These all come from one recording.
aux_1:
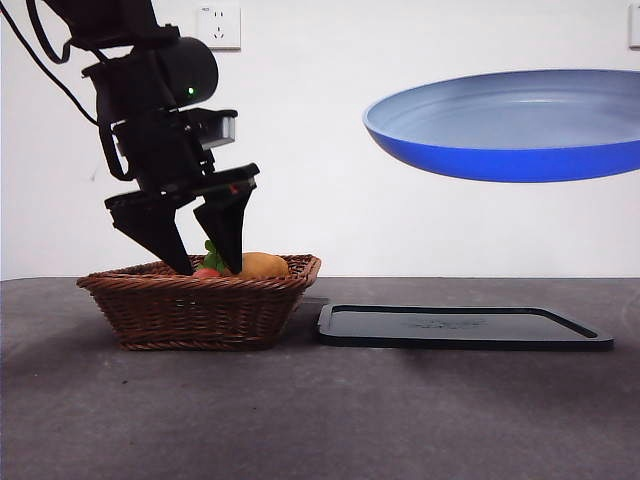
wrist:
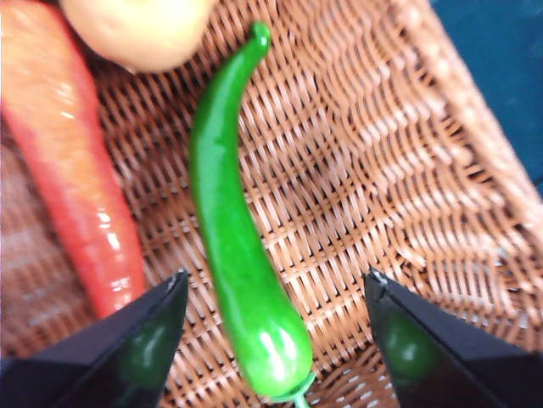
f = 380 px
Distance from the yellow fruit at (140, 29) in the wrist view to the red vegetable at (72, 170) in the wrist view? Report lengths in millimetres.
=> 61
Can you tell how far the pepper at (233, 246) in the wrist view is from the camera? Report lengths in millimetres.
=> 156
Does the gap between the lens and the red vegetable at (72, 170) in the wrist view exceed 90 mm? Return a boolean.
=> True
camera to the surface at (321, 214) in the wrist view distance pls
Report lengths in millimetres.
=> 194
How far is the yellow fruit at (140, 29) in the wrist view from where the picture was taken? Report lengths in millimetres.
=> 150
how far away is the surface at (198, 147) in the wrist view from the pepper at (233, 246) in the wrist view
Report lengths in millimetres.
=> 45
